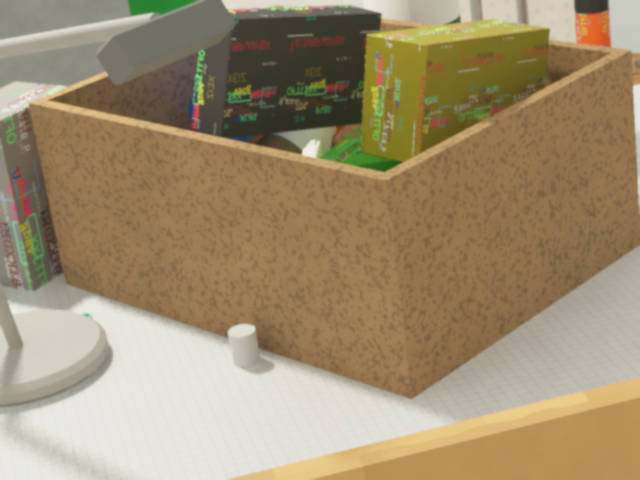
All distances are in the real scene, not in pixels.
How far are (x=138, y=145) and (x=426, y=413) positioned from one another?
0.323 metres

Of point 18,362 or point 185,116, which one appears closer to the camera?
point 18,362

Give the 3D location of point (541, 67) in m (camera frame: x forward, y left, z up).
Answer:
(1.288, -0.179, 0.139)

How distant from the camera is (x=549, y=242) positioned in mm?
1237

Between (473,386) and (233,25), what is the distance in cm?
32.3

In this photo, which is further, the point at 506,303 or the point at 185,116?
the point at 185,116

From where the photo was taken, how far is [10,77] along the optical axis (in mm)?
3573

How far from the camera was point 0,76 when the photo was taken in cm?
356.6

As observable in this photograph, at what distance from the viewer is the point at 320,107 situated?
4.301ft

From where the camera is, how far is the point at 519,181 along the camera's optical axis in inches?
46.96

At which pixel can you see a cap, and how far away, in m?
[244, 345], 1.217 m

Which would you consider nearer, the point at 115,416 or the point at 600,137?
the point at 115,416

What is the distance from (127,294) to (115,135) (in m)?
0.149

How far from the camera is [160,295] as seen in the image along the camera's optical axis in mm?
1317

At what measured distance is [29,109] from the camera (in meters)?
1.373

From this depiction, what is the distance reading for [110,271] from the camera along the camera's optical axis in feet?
4.445

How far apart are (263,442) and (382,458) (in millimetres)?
291

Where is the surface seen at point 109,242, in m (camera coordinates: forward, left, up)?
(1.339, 0.176, -0.002)
